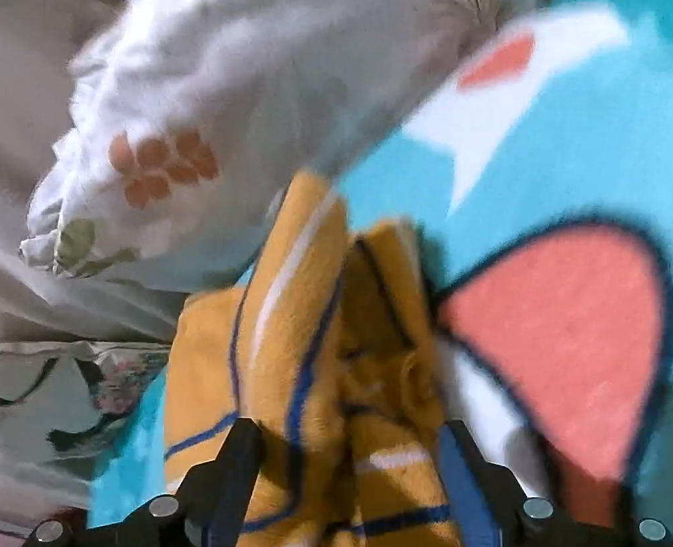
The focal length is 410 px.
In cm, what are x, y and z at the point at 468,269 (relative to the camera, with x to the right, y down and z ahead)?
(5.9, -0.3, 17.8)

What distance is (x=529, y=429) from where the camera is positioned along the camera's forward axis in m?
0.127

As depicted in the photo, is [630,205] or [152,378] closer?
[630,205]

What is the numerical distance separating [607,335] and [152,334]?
52.0cm

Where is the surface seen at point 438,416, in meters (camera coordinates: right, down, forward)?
(0.039, 0.054, 0.145)

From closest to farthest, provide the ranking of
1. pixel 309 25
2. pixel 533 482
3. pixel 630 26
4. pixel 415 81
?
1. pixel 533 482
2. pixel 630 26
3. pixel 309 25
4. pixel 415 81

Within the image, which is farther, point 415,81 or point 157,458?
point 157,458

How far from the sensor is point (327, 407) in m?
0.120

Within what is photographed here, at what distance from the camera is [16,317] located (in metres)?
0.391

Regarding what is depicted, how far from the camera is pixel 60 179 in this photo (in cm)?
26.8

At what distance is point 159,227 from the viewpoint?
0.302 m

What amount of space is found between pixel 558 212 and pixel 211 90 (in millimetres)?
200

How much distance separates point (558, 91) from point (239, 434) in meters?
0.199

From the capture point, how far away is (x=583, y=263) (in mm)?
133

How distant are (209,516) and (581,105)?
0.205m

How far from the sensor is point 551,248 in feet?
0.481

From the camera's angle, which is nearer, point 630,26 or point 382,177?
point 630,26

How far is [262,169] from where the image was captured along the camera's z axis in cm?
27.9

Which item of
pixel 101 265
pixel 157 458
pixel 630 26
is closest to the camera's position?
pixel 630 26

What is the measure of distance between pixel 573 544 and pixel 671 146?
14.5 centimetres

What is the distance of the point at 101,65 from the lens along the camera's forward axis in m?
0.217

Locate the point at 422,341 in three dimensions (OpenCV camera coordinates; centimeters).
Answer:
(3.4, 2.6, 15.7)

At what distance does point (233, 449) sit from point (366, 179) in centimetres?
20.8
